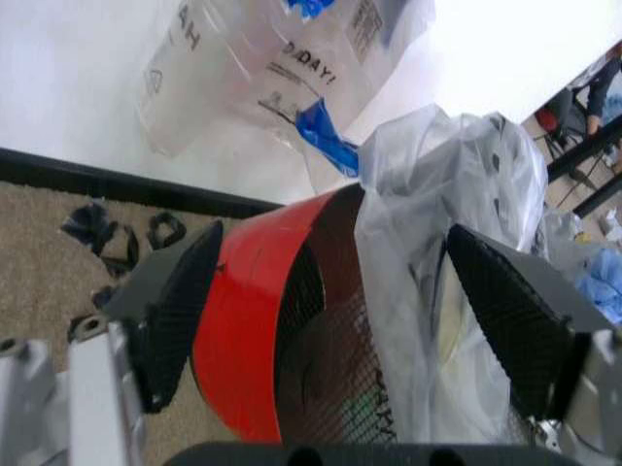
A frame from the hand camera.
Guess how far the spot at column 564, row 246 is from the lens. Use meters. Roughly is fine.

About 1.02 meters.

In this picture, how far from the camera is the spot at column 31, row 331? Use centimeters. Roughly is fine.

39 centimeters or so.

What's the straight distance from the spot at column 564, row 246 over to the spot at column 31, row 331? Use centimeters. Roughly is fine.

It comes to 134 centimeters.

